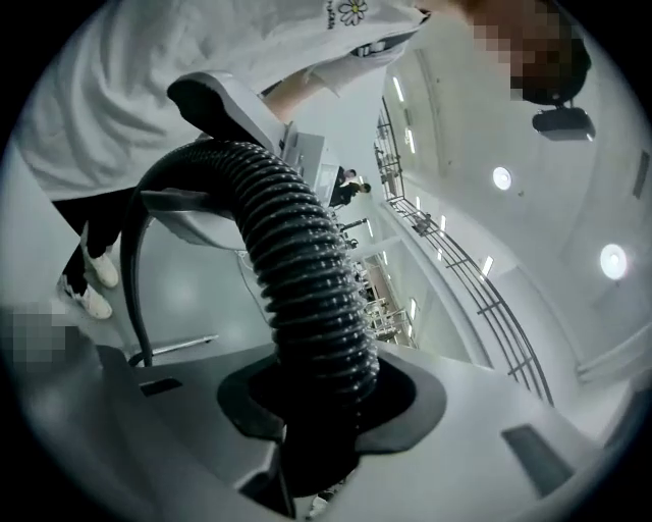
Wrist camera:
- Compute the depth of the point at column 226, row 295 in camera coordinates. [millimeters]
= 1107
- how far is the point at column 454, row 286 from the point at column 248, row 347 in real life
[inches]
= 136
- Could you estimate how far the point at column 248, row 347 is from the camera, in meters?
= 1.12
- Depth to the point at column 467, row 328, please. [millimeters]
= 2015
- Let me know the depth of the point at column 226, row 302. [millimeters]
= 1084
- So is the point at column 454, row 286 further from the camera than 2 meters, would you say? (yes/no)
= yes
